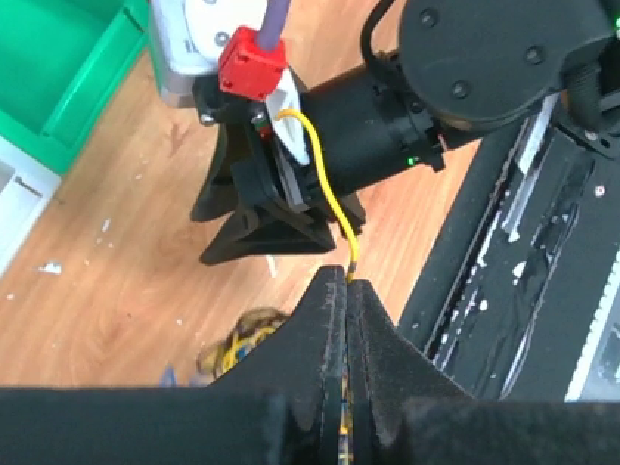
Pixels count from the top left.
Which object has the greater depth, point (247, 47) or point (76, 109)?
=> point (76, 109)
Point (600, 259) or point (56, 300): which one is nearer the camera?
=> point (56, 300)
Which has the lower depth value, point (183, 76) or point (303, 371)?
=> point (303, 371)
How much distance separates the camera from point (377, 98)? Measure in cm.
=> roughly 28.6 cm
Tell me the distance between point (183, 76) and point (247, 47). Measure in cm.
=> roughly 2.7 cm
